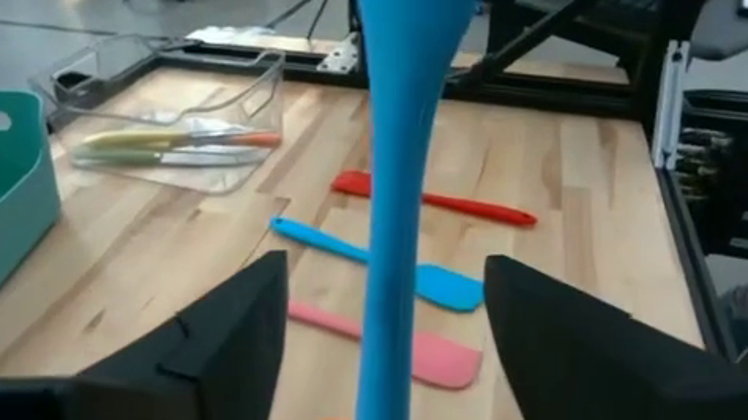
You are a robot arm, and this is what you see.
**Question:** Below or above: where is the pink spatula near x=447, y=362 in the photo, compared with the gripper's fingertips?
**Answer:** The pink spatula near x=447, y=362 appears below the gripper's fingertips in the photo.

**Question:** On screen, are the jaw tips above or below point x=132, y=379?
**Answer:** In the image, the jaw tips are above point x=132, y=379.

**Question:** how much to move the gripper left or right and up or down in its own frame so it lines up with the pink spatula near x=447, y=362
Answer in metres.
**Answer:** It's 0.065 metres right and 0.185 metres down.

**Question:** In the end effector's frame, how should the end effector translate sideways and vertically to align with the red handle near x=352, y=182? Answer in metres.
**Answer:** Shift 0.001 metres right and 0.130 metres down.

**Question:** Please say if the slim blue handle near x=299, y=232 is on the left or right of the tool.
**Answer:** Pretty sure it's left.

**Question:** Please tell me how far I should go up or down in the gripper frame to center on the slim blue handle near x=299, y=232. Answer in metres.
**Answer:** Move 0.147 metres down.

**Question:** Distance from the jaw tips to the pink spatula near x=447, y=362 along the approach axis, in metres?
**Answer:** Approximately 0.199 metres.

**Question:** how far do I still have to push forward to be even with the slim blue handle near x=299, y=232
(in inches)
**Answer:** It's 13.1 inches.

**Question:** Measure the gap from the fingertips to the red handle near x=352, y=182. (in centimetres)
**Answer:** Something like 44.3 centimetres.

